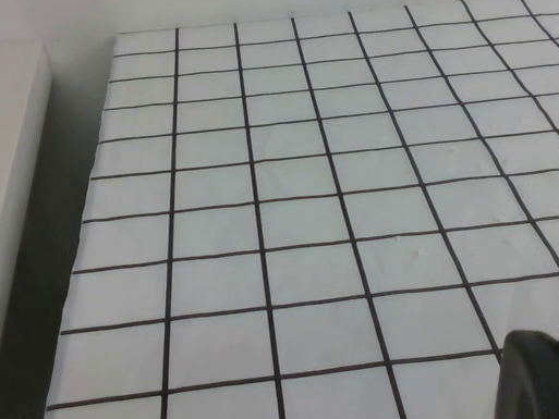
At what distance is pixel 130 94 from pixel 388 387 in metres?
0.310

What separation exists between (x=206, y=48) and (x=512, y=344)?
1.572 ft

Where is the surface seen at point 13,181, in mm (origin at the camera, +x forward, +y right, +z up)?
(448, -178, 19)

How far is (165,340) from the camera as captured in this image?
31.9cm

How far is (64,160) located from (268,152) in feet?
0.997

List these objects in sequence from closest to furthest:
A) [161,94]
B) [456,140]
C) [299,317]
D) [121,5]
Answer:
1. [299,317]
2. [456,140]
3. [161,94]
4. [121,5]

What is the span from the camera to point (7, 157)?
1.496 ft

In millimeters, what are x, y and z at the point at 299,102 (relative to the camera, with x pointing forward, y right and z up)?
(477, 14, 78)

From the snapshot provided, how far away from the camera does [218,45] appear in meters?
0.552

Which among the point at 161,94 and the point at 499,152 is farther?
the point at 161,94

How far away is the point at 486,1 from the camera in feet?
1.921

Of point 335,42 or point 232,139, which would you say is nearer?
point 232,139

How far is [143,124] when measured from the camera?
1.527ft

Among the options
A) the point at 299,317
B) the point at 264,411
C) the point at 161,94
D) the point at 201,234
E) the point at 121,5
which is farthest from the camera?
the point at 121,5

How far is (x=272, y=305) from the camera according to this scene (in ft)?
1.088

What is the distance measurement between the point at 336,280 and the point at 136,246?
0.114 m

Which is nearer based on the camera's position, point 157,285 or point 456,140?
point 157,285

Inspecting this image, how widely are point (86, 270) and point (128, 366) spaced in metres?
0.072

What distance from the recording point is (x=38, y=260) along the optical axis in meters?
0.645

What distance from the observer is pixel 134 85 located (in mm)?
507

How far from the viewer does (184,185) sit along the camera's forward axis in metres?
0.410

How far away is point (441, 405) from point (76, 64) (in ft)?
1.483

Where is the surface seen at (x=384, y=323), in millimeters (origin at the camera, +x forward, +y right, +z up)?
(318, 51, -56)
